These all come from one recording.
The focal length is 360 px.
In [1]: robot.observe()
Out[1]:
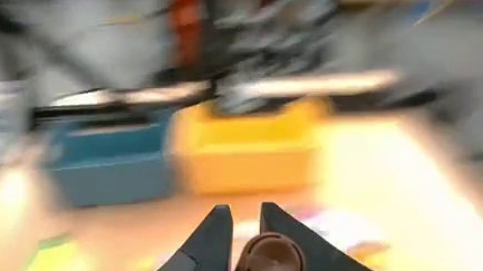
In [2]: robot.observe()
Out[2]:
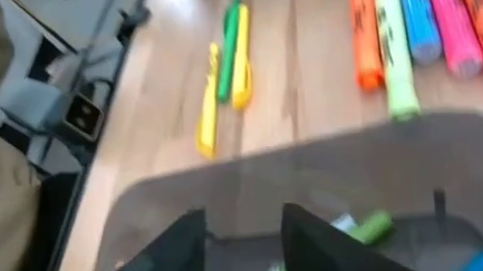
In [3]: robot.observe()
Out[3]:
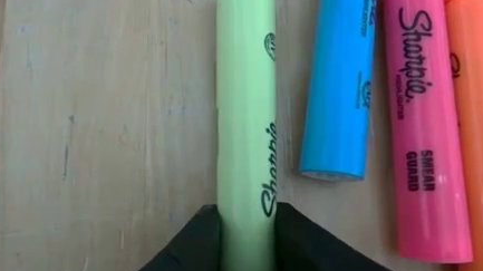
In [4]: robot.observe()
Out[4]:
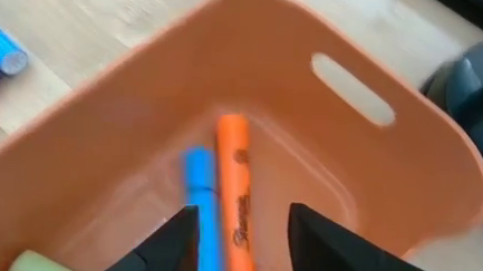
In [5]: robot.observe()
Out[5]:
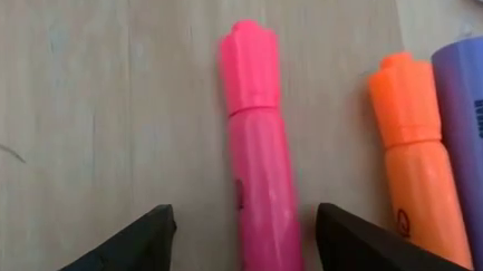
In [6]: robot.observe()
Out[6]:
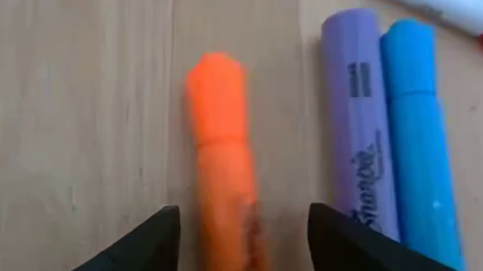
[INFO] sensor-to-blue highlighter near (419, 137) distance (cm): 11.3
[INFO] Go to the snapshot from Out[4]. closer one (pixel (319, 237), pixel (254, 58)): pixel (319, 237)
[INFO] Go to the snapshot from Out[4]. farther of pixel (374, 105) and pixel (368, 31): pixel (368, 31)
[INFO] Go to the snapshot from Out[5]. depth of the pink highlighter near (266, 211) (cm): 10.1
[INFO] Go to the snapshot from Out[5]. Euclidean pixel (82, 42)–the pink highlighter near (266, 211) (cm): 8.3
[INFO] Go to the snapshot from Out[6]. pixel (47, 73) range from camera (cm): 11.0
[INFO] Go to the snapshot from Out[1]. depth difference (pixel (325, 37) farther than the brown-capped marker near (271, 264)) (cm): 209.9
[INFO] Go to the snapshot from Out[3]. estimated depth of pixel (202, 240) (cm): 7.6
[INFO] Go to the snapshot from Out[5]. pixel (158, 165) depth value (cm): 11.5
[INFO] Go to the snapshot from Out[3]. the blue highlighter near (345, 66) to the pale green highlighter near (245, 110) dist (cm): 3.0
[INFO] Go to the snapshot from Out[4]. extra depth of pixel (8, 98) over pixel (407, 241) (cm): 4.7
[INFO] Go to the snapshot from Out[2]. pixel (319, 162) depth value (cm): 19.0
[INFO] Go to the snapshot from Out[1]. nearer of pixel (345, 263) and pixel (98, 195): pixel (345, 263)
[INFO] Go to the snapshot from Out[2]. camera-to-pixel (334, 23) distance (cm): 32.3
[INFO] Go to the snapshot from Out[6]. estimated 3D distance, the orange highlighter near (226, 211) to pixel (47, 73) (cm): 7.1
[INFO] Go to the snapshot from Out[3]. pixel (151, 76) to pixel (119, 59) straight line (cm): 1.1
